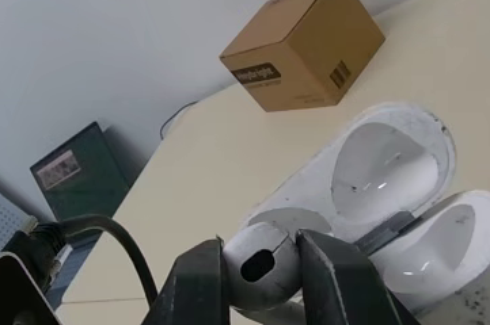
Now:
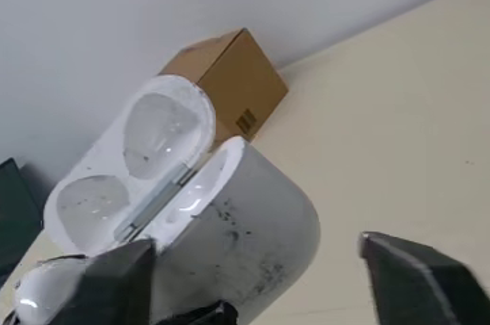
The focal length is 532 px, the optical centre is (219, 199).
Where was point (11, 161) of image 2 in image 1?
[95, 125]
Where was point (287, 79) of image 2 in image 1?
[383, 25]
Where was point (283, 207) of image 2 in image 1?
moved
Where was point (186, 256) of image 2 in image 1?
moved
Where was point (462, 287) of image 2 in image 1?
on the gripper
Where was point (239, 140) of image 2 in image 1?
moved
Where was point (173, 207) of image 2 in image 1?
moved
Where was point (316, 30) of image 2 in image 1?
out of view
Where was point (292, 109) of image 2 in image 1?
[391, 58]
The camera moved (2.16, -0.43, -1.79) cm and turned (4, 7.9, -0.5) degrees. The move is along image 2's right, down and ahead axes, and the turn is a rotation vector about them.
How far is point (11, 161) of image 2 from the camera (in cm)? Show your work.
In image 1: (95, 125)
Lens distortion: small
With the camera's turn undone = (95, 125) rotated by (-4, -7.9, 0.5) degrees = (16, 159)
Disparity in x = 16 − 11 = 5 px, too small to triangulate
Depth ≈ 108.1 cm
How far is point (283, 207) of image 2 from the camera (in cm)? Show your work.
In image 1: it moved, so can't triangulate
Depth ≈ 11.4 cm
